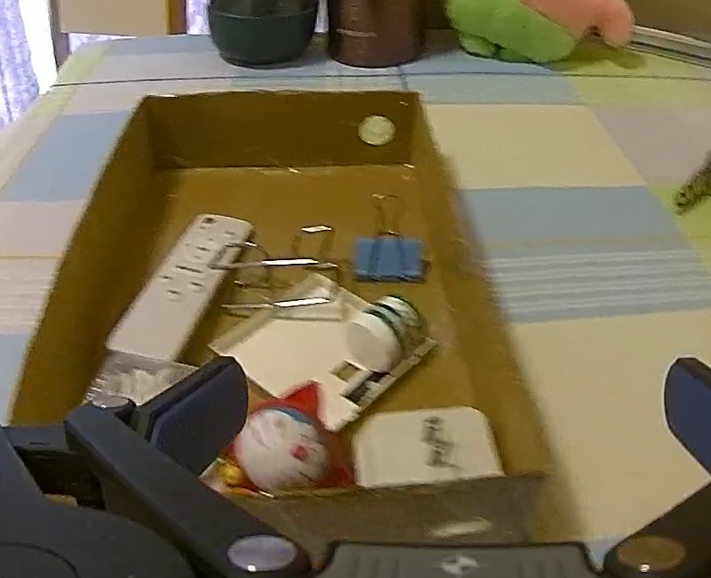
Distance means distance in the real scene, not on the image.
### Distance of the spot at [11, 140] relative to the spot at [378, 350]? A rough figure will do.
43 centimetres.

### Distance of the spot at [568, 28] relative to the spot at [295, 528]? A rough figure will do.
57 centimetres.

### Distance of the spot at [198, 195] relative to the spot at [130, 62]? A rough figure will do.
30 centimetres.

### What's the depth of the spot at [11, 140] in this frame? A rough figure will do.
55 centimetres.

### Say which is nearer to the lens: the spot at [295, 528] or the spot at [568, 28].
The spot at [295, 528].

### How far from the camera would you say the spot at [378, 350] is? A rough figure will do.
34 centimetres.

